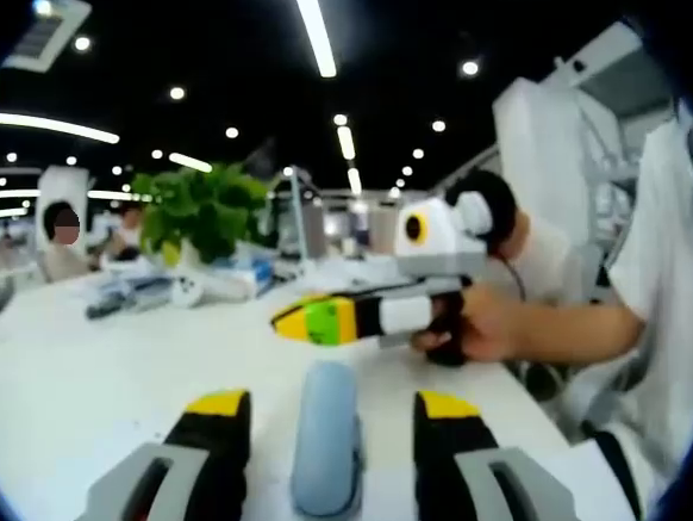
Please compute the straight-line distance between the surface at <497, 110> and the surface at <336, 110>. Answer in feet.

~7.6 feet

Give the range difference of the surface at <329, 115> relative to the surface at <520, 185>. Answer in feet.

~4.5 feet

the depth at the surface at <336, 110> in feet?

~11.1 feet

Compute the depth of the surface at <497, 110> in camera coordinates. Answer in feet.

~7.6 feet

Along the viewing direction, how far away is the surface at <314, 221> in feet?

~2.3 feet

